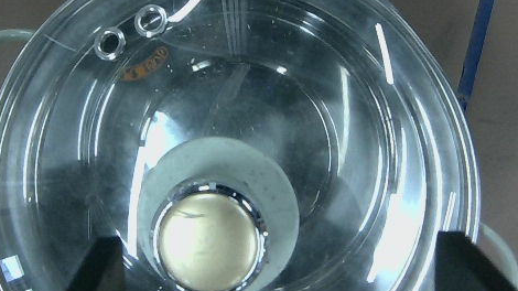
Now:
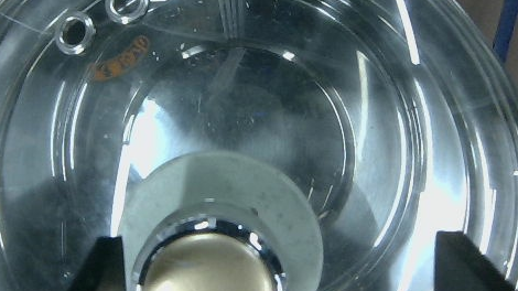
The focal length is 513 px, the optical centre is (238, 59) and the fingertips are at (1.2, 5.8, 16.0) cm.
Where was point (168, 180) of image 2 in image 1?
[179, 158]
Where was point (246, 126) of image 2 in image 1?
[246, 130]
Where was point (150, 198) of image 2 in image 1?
[165, 172]
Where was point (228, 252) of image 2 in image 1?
[224, 208]
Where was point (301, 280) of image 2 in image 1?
[281, 240]
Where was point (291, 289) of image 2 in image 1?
[272, 247]
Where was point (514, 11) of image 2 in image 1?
[481, 38]
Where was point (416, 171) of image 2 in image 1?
[390, 175]
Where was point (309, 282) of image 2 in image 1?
[287, 241]
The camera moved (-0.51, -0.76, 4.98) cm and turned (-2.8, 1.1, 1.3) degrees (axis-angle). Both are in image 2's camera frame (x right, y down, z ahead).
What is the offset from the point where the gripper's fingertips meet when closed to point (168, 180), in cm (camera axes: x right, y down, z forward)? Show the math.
Match in image 1: (179, 158)
Lens distortion: small
Corrected for the turn = (179, 158) rotated by (2.8, -1.1, -1.3) degrees = (171, 134)
Disparity in y = 134 - 180 = -46 px
Pixels from centre = 134 - 59 = 75 px
Depth = (focal length · move down - pixels from centre · move ahead) / disparity = (513 · (-0.76) - 75 · 4.98) / (-46) = (-389.88 - 373.5) / (-46) = -763.38 / (-46) = 16.6 cm
Right of the camera = (x - centre x) · depth / focal length = (168 - 238) · 16.6 / 513 = -2.3 cm
Down from the camera = (y - centre y) · depth / focal length = (180 - 59) · 16.6 / 513 = 3.9 cm
Offset = (right, down, depth) - fingertips = (-2.3, 3.9, 16.6) - (1.2, 5.8, 16.0) = (-3.5, -1.9, 0.6) cm
Between the fingers? no
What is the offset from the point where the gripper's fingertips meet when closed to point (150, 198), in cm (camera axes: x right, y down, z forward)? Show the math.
Match in image 1: (165, 172)
Lens distortion: small
Corrected for the turn = (165, 172) rotated by (2.8, -1.1, -1.3) degrees = (158, 148)
Disparity in y = 148 - 198 = -50 px
Pixels from centre = 148 - 59 = 89 px
Depth = (focal length · move down - pixels from centre · move ahead) / disparity = (513 · (-0.76) - 89 · 4.98) / (-50) = (-389.88 - 443.22) / (-50) = -833.1 / (-50) = 16.7 cm
Right of the camera = (x - centre x) · depth / focal length = (150 - 238) · 16.7 / 513 = -2.9 cm
Down from the camera = (y - centre y) · depth / focal length = (198 - 59) · 16.7 / 513 = 4.5 cm
Offset = (right, down, depth) - fingertips = (-2.9, 4.5, 16.7) - (1.2, 5.8, 16.0) = (-4.1, -1.3, 0.7) cm
Between the fingers? maybe
